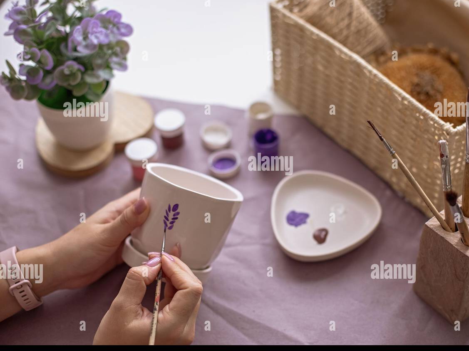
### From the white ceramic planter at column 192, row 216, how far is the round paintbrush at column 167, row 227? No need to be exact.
3 cm

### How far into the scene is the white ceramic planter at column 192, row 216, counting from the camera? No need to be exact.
87 cm

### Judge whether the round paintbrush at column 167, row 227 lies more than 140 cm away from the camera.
No

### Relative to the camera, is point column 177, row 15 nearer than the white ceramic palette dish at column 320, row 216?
No

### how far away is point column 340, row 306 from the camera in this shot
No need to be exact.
93 cm

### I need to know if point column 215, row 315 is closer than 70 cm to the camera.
No

